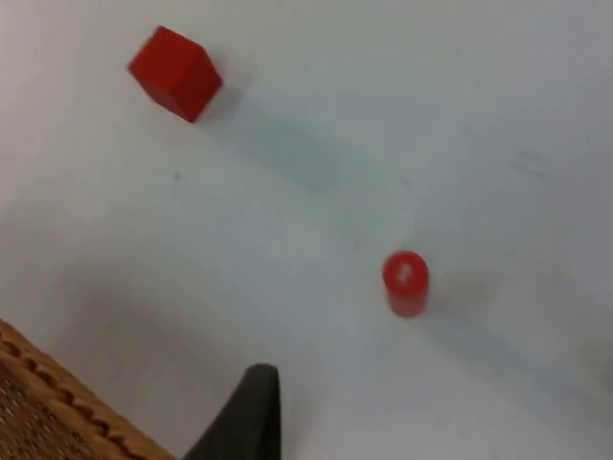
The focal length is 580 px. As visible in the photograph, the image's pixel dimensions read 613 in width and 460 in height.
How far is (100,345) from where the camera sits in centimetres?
45.0

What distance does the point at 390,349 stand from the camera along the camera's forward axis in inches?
16.14

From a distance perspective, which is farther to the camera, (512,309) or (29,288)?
(29,288)

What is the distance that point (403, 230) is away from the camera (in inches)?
17.20

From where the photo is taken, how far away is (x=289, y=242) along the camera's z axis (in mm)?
450

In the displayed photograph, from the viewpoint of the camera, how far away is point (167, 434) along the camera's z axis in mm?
418

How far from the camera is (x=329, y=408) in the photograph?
40.4 cm

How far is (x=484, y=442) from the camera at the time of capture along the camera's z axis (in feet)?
1.248

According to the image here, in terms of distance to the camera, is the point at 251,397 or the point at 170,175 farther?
the point at 170,175

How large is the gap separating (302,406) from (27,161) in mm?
326

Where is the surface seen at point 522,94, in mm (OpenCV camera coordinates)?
(168, -118, 455)

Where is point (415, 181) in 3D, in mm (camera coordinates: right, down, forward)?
(84, -50, 448)

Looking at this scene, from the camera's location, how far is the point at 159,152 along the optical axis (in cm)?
49.8

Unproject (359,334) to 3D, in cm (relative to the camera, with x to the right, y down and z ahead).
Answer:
(3.9, 6.3, 41.7)

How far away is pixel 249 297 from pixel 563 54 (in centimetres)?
30.9

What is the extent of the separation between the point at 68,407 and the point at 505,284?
29.0 cm

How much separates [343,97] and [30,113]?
0.942 ft

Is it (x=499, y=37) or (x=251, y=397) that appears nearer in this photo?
(x=251, y=397)

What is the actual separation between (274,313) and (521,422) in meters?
0.182

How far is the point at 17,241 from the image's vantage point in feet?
1.622

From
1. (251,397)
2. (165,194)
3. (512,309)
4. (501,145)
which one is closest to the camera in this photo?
(251,397)

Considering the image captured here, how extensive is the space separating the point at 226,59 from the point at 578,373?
0.374m

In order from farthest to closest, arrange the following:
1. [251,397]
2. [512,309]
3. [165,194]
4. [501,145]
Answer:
[165,194] > [501,145] > [512,309] > [251,397]
